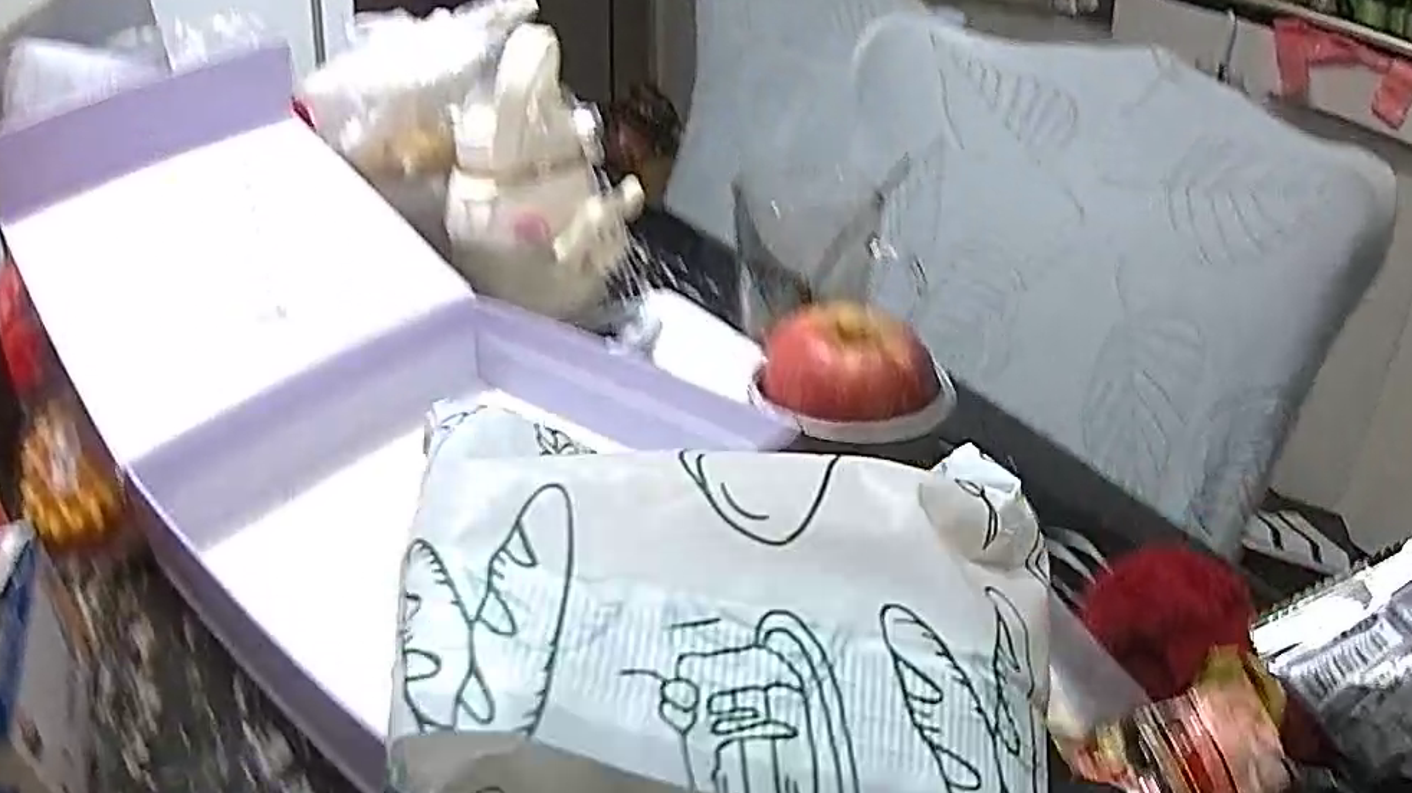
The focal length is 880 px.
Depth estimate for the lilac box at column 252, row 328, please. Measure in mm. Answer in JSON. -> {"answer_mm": 402}
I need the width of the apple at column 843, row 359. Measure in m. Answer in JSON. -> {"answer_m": 0.076}
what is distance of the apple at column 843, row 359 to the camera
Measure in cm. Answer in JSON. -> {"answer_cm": 38.3}
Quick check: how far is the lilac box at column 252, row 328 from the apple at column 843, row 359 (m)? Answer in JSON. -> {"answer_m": 0.299}
